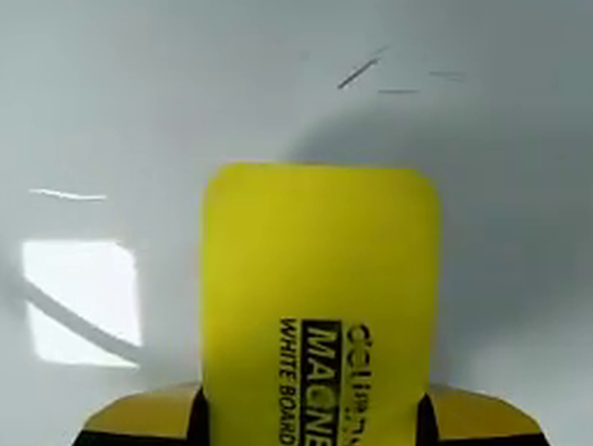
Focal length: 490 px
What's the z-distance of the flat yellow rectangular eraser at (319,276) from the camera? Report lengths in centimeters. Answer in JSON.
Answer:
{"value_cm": 9}
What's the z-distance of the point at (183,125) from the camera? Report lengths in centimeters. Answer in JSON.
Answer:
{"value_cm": 15}
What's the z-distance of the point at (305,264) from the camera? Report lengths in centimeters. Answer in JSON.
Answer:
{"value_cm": 9}
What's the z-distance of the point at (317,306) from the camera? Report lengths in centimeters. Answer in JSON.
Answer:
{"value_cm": 9}
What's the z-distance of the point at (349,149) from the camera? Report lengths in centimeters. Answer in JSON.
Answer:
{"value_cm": 15}
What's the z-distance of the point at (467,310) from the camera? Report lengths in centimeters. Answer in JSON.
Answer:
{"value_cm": 16}
